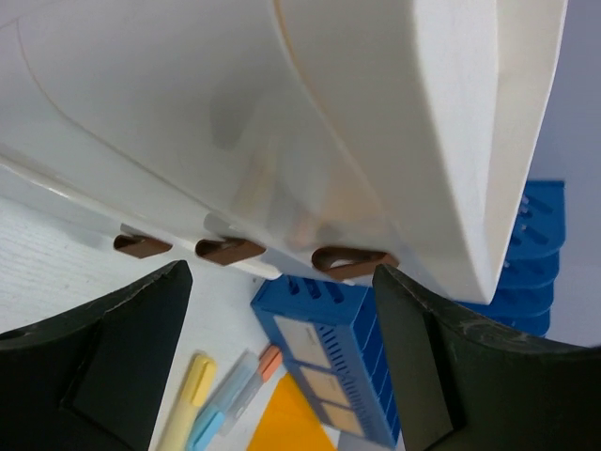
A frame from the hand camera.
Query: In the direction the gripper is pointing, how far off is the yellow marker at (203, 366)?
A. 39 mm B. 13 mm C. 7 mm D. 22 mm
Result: A
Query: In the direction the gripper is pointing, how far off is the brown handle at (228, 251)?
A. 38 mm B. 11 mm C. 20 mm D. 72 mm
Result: A
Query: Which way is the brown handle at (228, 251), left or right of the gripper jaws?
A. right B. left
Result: B
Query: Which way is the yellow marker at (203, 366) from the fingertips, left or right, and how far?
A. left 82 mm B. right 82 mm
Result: A
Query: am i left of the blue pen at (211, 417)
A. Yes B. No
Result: B
